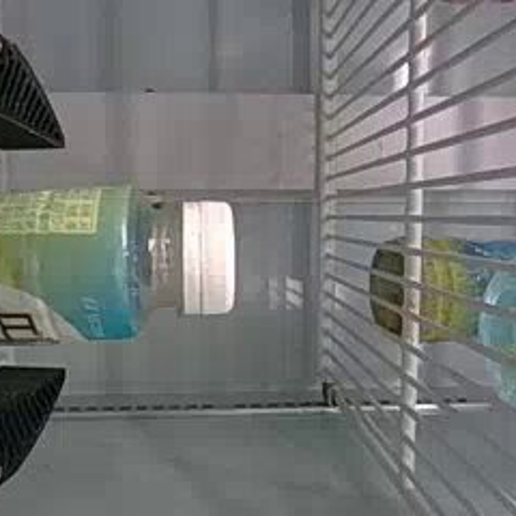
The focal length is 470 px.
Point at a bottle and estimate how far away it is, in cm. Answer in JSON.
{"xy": [18, 267], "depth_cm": 13.9}
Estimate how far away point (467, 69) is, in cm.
43.3
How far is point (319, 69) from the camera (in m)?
0.399
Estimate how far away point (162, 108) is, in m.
0.400
